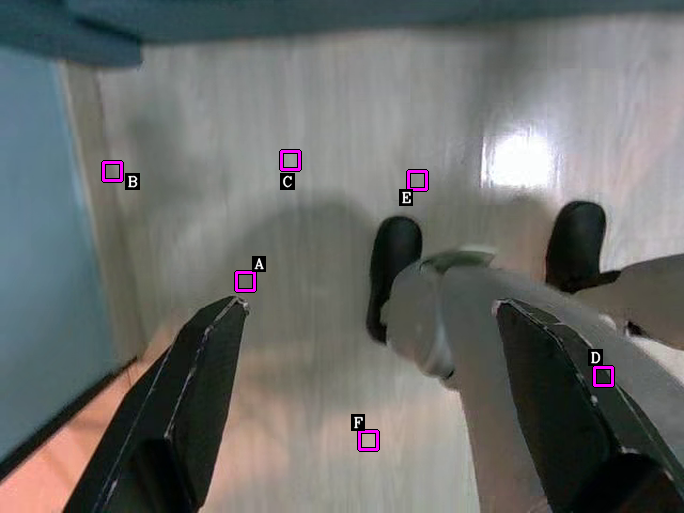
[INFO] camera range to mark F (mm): 709
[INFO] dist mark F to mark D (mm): 692
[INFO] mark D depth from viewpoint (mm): 77
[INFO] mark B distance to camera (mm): 603
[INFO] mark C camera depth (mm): 617
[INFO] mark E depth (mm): 616
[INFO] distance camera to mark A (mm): 657
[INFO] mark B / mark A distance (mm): 240
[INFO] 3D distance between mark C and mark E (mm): 183
